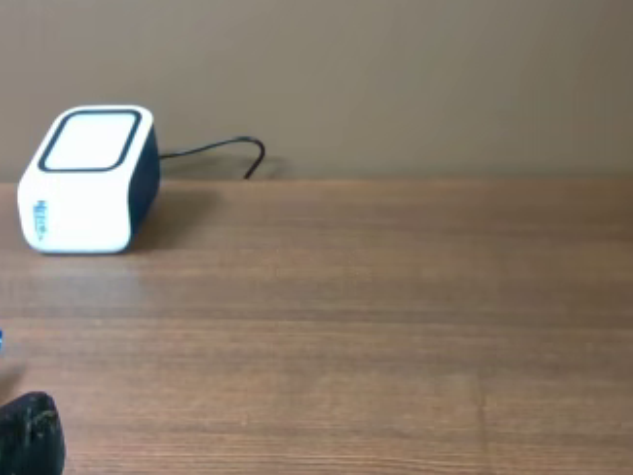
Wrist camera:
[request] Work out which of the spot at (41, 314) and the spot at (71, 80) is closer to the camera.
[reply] The spot at (41, 314).
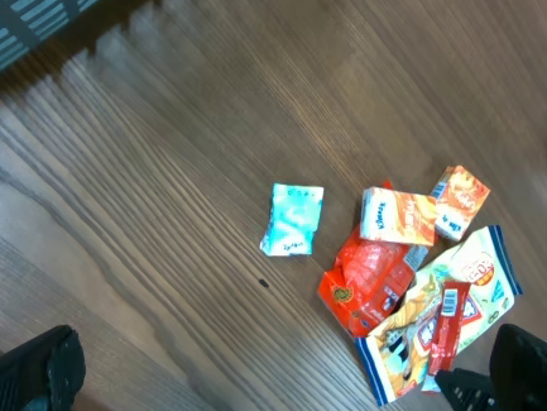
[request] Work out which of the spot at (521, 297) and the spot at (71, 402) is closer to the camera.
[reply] The spot at (71, 402).
